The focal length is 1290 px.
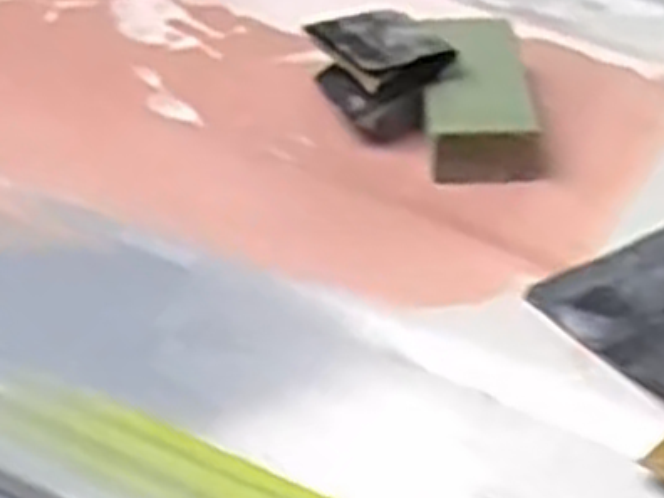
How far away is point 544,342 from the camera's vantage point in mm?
514

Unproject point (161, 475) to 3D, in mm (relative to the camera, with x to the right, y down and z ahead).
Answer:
(-62, 82, 467)

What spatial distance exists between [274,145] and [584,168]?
0.492 feet

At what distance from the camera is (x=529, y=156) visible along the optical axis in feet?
1.990

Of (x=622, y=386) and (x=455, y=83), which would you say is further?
(x=455, y=83)

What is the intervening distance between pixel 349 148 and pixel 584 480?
22.4 centimetres

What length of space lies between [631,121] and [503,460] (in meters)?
0.235

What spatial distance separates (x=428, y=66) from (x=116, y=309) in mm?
184

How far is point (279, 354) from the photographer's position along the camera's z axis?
21.15 inches

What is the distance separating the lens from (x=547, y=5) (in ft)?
2.388

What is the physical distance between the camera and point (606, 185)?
2.012 ft

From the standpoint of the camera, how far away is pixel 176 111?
25.67 inches

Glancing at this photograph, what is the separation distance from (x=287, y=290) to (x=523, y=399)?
0.115 metres

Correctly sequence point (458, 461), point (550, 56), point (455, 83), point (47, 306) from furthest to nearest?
1. point (550, 56)
2. point (455, 83)
3. point (47, 306)
4. point (458, 461)

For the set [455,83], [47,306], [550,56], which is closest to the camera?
[47,306]

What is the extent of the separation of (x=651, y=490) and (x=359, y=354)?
132mm

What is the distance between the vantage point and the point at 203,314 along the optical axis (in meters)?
0.553

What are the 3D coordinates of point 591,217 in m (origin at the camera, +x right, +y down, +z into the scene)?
(0.122, -0.015, 0.604)

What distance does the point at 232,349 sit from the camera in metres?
0.543

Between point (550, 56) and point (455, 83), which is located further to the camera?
point (550, 56)

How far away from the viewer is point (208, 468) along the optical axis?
0.463 meters

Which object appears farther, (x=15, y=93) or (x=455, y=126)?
(x=15, y=93)

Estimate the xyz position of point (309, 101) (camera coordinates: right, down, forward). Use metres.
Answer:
(-0.011, -0.073, 0.653)
